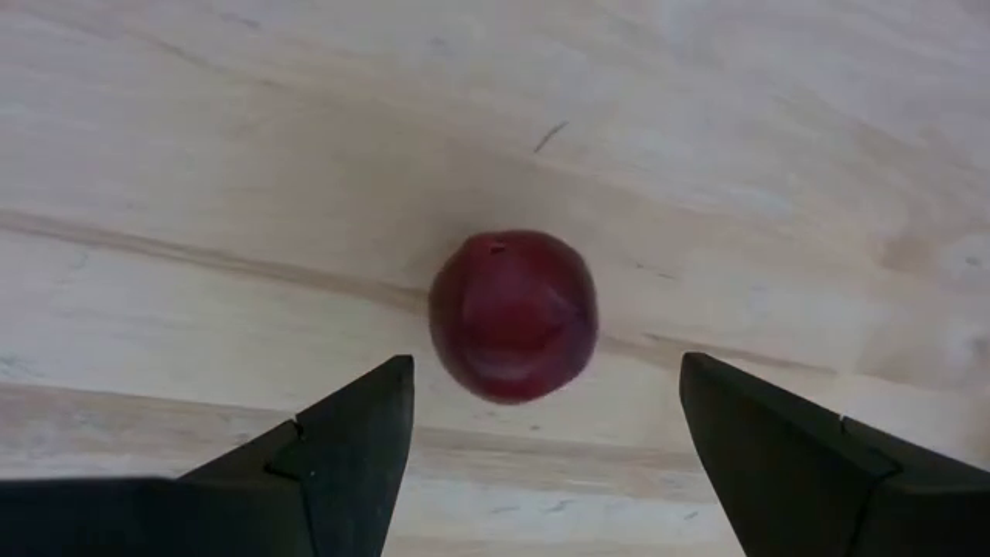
| gripper lateral delta to the dark red ball fruit (millimeters; positive means right) | -7 |
| the dark red ball fruit distance along gripper axis (millimeters) | 17 |
| the dark red ball fruit vertical offset from gripper line, gripper frame (millimeters; count up as positive) | 6 |
